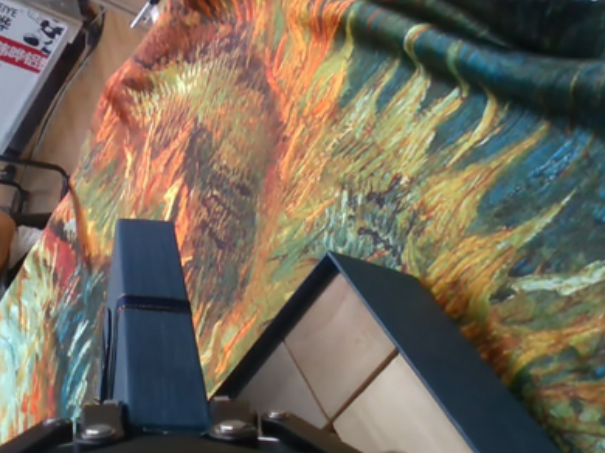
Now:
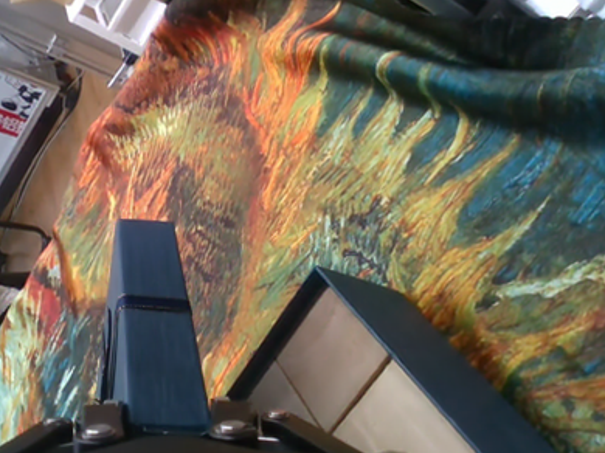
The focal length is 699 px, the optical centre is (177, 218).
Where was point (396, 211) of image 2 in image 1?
[415, 192]
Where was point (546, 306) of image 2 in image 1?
[562, 304]
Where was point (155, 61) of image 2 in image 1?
[176, 15]
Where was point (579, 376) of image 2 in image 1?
[590, 378]
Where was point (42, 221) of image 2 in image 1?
[63, 160]
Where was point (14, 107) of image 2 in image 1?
[36, 43]
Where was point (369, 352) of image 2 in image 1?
[377, 343]
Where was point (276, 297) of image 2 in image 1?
[289, 270]
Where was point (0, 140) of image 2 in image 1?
[22, 76]
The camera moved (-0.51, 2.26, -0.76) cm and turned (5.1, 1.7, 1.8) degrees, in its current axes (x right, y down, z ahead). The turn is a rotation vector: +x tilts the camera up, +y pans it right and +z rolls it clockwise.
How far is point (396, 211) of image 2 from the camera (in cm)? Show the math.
Match in image 1: (415, 192)
Lens distortion: small
With the camera's turn undone = (415, 192) rotated by (-5.1, -1.7, -1.8) degrees = (392, 247)
Shift in y = 247 - 211 = 36 px
Pixels from centre = 247 - 218 = 29 px
Depth = (focal length * move down - pixels from centre * move ahead) / shift = (699 * 2.26 - 29 * (-0.76)) / 36 = (1579.74 - (-22.04)) / 36 = 1601.78 / 36 = 44.5 cm
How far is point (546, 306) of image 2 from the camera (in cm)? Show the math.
Match in image 1: (562, 304)
Lens distortion: small
With the camera's turn undone = (562, 304) rotated by (-5.1, -1.7, -1.8) degrees = (544, 354)
Shift in y = 354 - 306 = 48 px
Pixels from centre = 354 - 218 = 136 px
Depth = (focal length * move down - pixels from centre * move ahead) / shift = (699 * 2.26 - 136 * (-0.76)) / 48 = (1579.74 - (-103.36)) / 48 = 1683.1 / 48 = 35.1 cm
